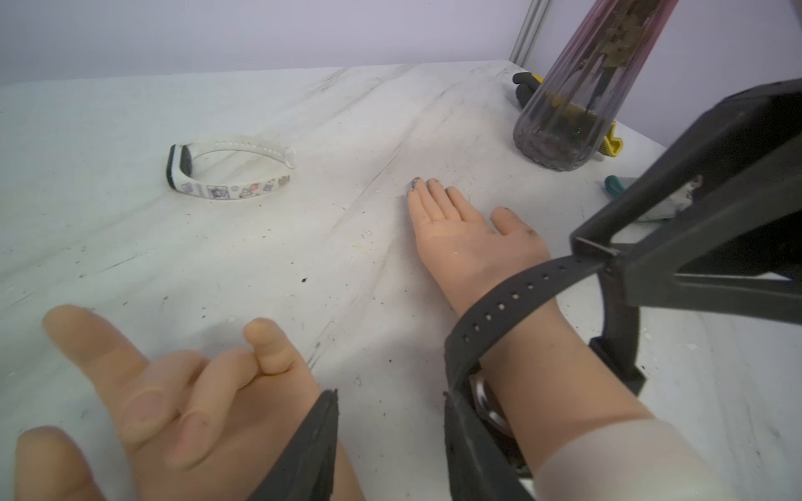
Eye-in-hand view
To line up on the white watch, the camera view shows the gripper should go up.
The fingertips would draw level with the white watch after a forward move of eight inches.
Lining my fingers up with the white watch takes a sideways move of seven inches left.
